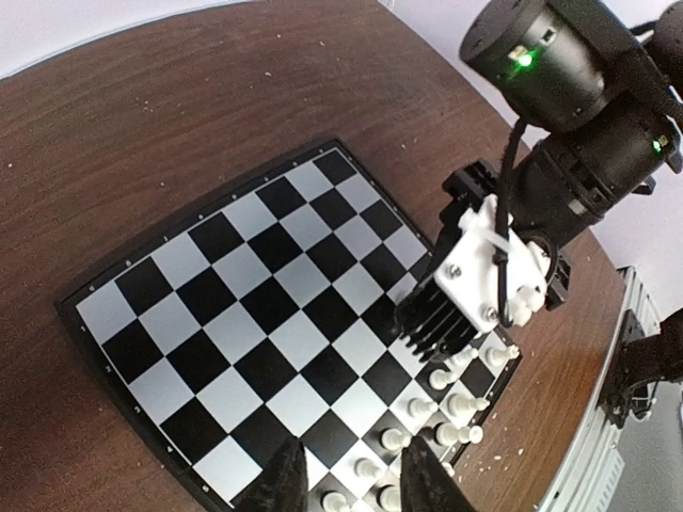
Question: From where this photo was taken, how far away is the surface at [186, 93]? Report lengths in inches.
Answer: About 11.9 inches.

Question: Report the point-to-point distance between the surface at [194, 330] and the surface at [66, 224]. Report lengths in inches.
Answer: About 5.5 inches.

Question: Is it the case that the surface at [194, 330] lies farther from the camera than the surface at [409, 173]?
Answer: No.

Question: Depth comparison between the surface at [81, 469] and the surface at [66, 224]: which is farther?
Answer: The surface at [66, 224].

